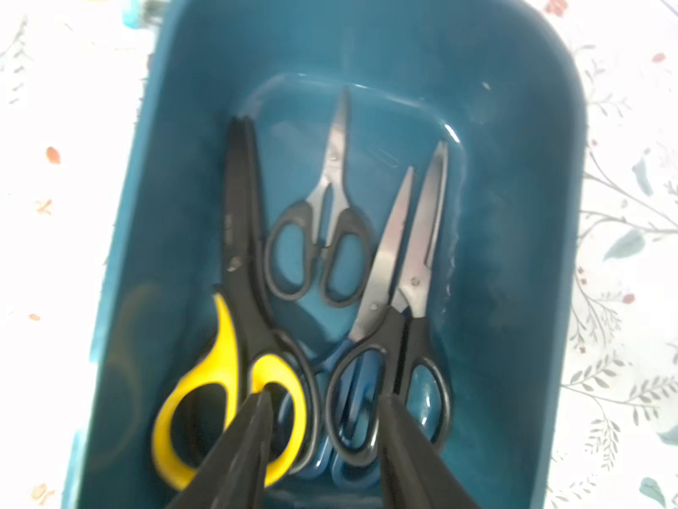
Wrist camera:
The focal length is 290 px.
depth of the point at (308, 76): 17 cm.
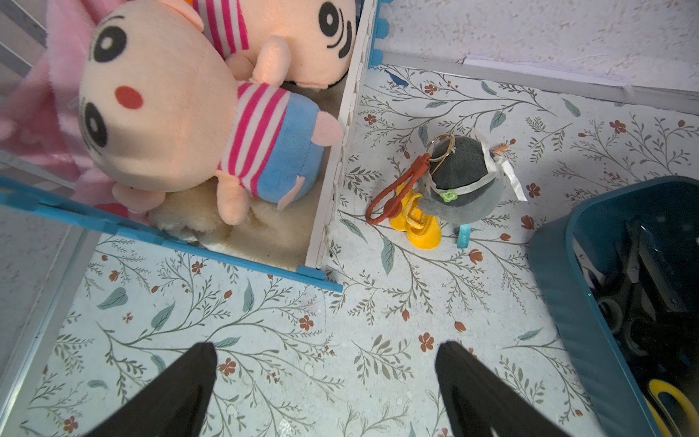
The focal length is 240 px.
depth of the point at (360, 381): 24 cm.
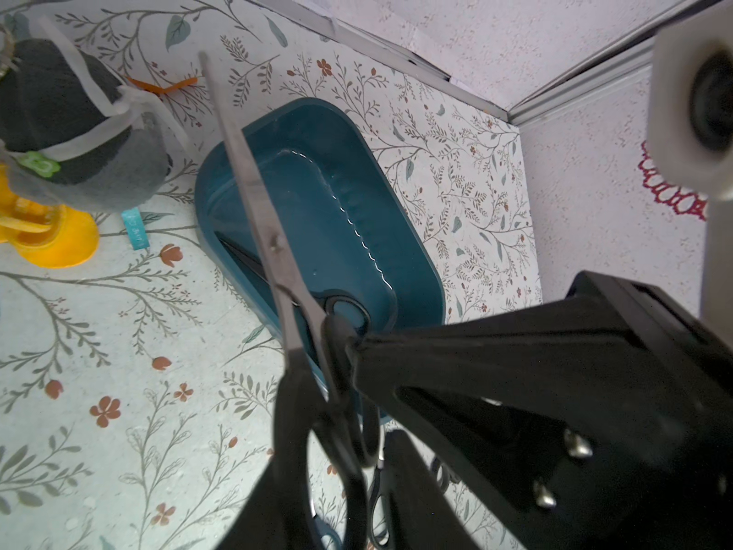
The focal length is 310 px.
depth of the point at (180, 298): 22 cm.
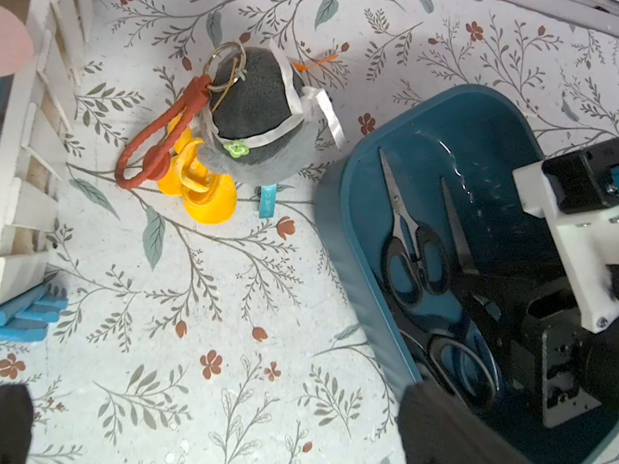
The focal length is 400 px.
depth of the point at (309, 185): 31 cm.
